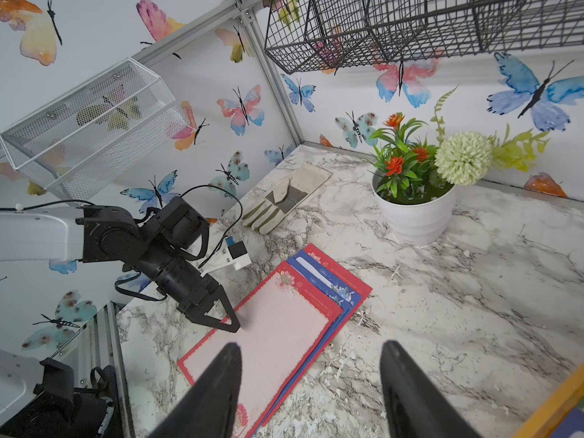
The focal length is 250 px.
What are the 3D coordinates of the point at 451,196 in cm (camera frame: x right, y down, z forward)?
(22.5, -2.9, 33.3)

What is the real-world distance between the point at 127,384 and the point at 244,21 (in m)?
0.82

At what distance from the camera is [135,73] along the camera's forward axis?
0.55m

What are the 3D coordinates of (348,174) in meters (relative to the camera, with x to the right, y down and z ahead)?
(0.148, -0.108, 0.625)

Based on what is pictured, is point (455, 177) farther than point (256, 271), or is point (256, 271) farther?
point (256, 271)

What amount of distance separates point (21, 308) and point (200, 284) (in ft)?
1.66

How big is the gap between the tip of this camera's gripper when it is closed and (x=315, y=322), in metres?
0.33

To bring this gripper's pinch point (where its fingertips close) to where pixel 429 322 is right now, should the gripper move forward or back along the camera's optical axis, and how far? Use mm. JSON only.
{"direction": "forward", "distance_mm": 243}

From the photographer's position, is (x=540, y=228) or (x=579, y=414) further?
(x=540, y=228)

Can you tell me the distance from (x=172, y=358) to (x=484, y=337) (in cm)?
52.4

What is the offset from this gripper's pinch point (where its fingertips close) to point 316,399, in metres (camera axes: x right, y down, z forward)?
(0.029, 0.183, 0.245)

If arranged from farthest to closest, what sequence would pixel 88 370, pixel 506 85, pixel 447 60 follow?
1. pixel 88 370
2. pixel 447 60
3. pixel 506 85

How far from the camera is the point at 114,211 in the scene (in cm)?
36.6

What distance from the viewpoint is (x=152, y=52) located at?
0.56 metres

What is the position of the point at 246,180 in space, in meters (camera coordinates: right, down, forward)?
(-0.149, -0.122, 0.836)

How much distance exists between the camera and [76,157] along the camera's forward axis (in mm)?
448

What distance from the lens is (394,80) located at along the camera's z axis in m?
0.48

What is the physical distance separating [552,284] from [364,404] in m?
0.29

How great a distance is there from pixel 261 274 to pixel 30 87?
22.13 inches

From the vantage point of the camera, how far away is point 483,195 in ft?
1.40

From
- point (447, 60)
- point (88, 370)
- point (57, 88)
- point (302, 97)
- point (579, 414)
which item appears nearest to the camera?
point (579, 414)

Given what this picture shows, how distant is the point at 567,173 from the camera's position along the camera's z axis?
1.188ft

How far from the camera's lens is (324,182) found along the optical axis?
0.64 m

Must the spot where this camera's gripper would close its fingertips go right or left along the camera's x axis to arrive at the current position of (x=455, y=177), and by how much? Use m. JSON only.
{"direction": "right", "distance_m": 0.201}

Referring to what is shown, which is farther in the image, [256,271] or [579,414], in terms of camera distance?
[256,271]

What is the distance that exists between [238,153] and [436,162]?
0.60 metres

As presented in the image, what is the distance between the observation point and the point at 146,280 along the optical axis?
28.88 inches
